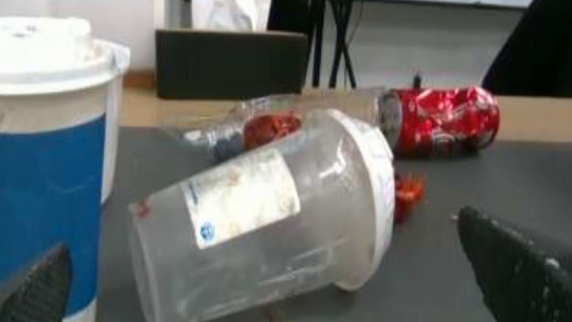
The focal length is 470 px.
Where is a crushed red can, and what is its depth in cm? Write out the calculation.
Position in the image: (429, 122)
Edge pixels: (379, 124), (499, 119)
Span in pixels = sqrt((499 - 379)^2 + (124 - 119)^2) = 120 px
Real span: about 14.0 cm
Distance from the camera = focal length * real span / span in pixels = 470 * 14.0 / 120 = 54.8 cm
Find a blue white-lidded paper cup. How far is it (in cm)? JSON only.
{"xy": [23, 83], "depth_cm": 19.3}
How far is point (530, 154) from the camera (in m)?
0.56
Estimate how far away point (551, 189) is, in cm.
47.7
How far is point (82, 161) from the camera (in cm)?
22.3
